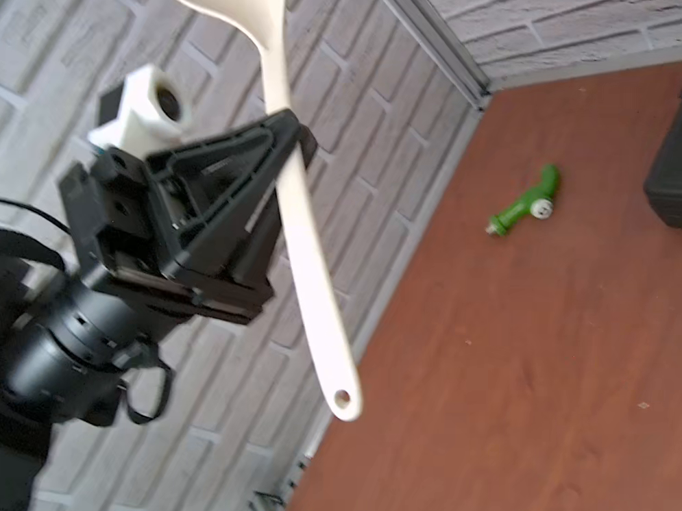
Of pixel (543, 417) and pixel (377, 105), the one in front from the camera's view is pixel (543, 417).
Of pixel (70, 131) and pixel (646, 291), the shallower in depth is pixel (646, 291).
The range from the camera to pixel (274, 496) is 72.6 centimetres.
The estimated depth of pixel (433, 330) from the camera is 59.3 centimetres.
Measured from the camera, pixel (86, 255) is 26.1 centimetres away.
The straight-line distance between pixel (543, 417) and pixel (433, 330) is 19.9 centimetres.
